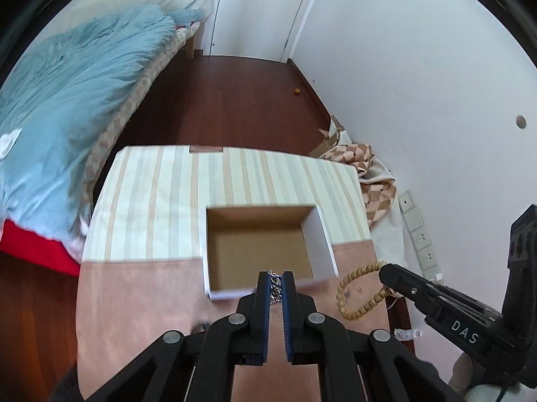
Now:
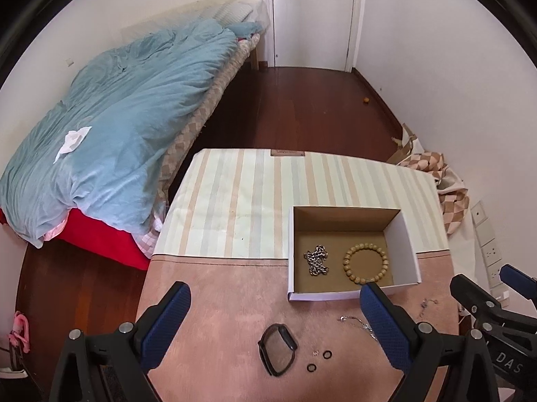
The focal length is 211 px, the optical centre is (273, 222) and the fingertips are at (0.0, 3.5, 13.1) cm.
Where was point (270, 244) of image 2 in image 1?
[188, 244]
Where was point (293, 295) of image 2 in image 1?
[211, 294]
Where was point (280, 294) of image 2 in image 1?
[201, 292]
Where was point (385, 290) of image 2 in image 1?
[300, 282]
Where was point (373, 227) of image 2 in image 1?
[290, 222]
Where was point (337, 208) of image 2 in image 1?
[251, 207]
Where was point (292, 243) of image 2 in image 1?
[205, 245]
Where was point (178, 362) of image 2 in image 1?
[119, 366]
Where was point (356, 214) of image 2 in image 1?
[270, 212]
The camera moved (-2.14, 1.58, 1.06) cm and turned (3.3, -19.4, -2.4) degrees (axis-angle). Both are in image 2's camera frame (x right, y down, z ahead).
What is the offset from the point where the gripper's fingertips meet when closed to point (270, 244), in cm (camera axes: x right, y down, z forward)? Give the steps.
Same point in image 1: (188, 244)
Lens distortion: small
With the camera's turn undone = (188, 244) rotated by (-3.3, 19.4, 2.4) degrees = (262, 253)
Shift in y = 253 - 244 = 9 px, too small to triangulate
Depth by eye ≈ 34.1 cm
Right of the camera = (x - centre x) × depth / focal length = (270 - 273) × 34.1 / 211 = -0.5 cm
Down from the camera = (y - centre y) × depth / focal length = (244 - 222) × 34.1 / 211 = 3.6 cm
From the fingertips = (right, down, depth) - fingertips = (-0.5, 3.6, 34.1) - (0.0, 3.5, 13.1) = (-0.5, 0.1, 21.0) cm
Between the fingers? no
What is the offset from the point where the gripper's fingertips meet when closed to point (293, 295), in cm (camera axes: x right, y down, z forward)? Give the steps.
Same point in image 1: (211, 294)
Lens distortion: too large to triangulate
Depth by eye ≈ 24.6 cm
Right of the camera ≈ 2.4 cm
Down from the camera ≈ 9.0 cm
From the fingertips = (right, down, depth) - fingertips = (2.4, 9.0, 24.6) - (0.0, 3.5, 13.1) = (2.4, 5.5, 11.5) cm
Between the fingers? no
